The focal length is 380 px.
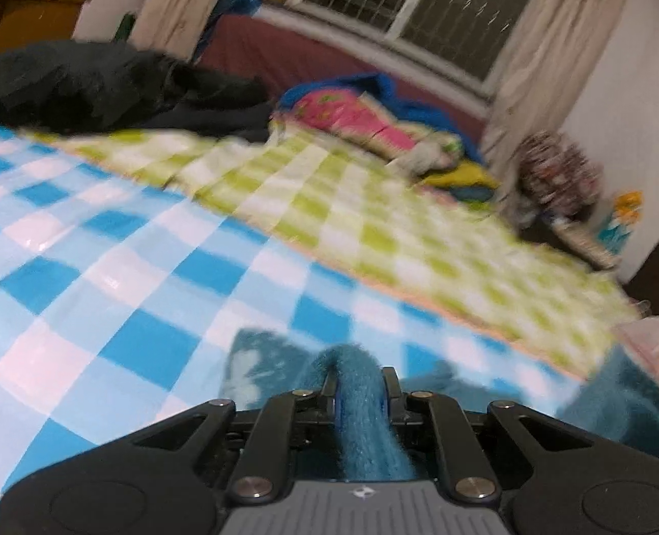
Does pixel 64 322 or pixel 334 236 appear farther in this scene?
pixel 334 236

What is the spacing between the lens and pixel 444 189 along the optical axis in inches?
61.97

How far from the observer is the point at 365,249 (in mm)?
510

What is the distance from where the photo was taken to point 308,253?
435mm

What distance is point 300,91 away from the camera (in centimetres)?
167.4

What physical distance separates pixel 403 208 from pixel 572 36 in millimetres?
1826

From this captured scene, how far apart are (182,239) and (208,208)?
0.087 meters

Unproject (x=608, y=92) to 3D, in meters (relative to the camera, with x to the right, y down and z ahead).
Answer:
(1.637, -1.094, 1.652)

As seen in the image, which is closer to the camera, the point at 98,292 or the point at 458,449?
the point at 458,449

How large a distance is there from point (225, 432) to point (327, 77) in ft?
6.230

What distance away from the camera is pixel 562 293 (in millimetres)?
773

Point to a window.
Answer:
(426, 0)

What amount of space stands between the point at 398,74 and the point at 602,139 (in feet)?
4.205

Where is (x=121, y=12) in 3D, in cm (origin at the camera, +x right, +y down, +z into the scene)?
(-118.1, -141.1, 151.8)

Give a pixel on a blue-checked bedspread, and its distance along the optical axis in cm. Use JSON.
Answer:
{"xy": [106, 249], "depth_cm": 28.3}

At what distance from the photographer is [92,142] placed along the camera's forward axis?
0.460 metres

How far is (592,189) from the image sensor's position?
1.500m

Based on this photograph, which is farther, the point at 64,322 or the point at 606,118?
the point at 606,118

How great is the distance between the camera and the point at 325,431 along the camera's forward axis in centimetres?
9.9
